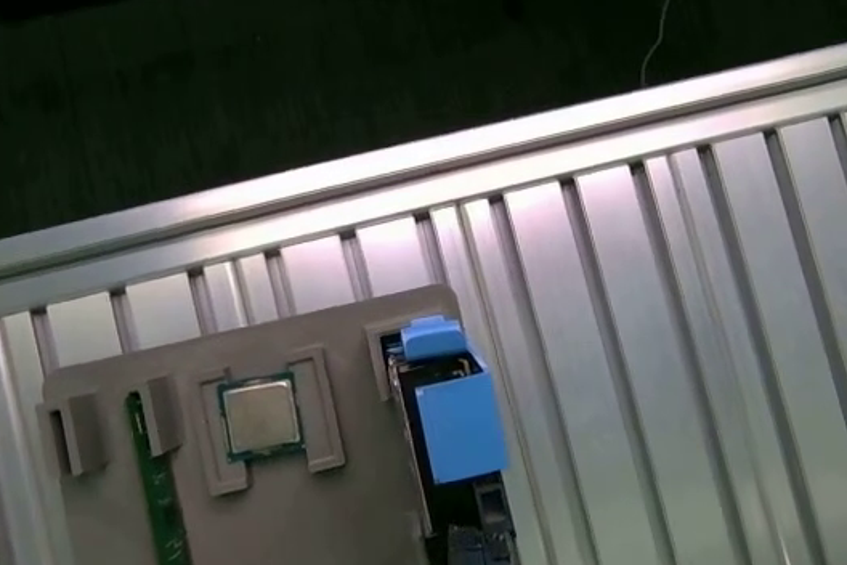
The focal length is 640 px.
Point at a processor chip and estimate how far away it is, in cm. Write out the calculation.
Position in the image: (260, 418)
Endpoints: (254, 379), (267, 453)
Size in pixels = sqrt((267 - 254)^2 + (453 - 379)^2) = 75 px
True size: about 3.5 cm
Depth = focal length * true size / size in pixels = 640 * 3.5 / 75 = 29.9 cm
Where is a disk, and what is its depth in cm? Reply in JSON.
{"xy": [456, 427], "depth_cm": 16.7}
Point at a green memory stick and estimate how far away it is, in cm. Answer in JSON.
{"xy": [158, 533], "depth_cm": 28.0}
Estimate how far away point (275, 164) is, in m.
1.12
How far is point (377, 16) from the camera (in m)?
1.16
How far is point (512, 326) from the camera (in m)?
0.33
